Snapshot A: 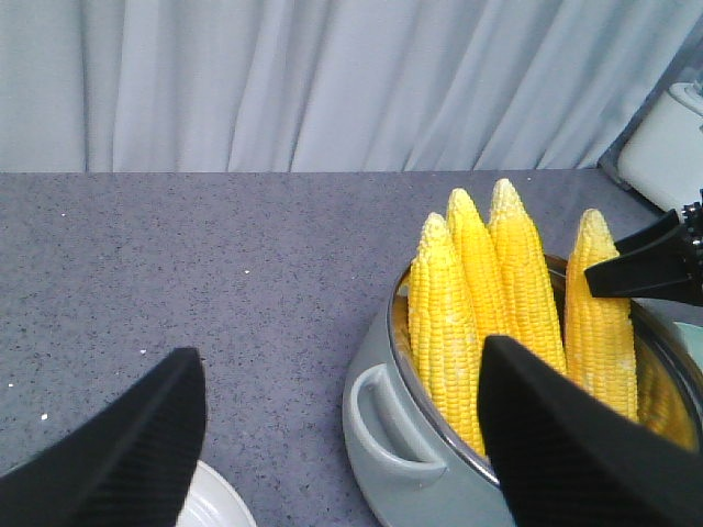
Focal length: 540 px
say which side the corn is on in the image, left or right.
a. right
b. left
a. right
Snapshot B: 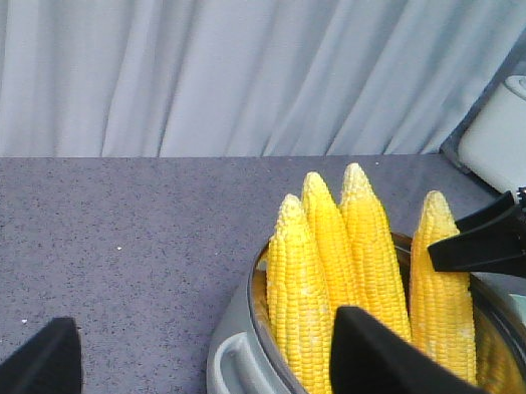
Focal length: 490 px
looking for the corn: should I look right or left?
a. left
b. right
b. right
